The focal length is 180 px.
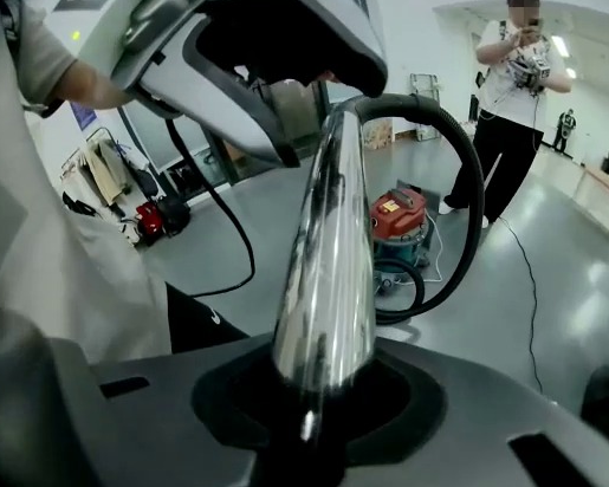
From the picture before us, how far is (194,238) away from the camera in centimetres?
184.6

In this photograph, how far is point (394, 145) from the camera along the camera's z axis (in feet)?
7.880

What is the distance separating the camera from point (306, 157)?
8.833ft

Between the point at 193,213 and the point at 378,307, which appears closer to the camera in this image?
the point at 378,307

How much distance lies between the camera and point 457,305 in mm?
721

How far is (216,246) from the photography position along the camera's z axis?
1622 mm

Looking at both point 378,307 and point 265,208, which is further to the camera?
point 265,208

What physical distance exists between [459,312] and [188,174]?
10.973 feet

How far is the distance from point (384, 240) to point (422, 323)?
0.473 meters

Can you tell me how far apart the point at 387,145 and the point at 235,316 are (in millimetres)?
2973

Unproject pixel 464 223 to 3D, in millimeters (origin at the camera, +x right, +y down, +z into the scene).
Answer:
(1201, -153, 1055)

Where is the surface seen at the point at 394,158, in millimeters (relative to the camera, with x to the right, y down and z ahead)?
(1168, -1128, 2065)

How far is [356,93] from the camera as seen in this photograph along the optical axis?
7.424ft

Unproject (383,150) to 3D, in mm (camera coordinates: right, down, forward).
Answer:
(1148, -1383, 2323)

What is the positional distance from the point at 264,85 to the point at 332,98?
1013mm

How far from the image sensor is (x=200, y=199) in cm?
255.3

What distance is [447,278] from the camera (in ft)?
2.731

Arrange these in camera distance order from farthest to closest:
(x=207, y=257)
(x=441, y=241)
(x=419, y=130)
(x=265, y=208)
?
(x=419, y=130), (x=265, y=208), (x=207, y=257), (x=441, y=241)

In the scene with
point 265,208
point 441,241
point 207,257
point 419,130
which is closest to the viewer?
point 441,241

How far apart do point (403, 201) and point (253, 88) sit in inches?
95.93

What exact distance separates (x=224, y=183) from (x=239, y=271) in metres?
1.841

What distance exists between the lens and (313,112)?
229.9cm

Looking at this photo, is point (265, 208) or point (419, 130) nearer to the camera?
point (265, 208)
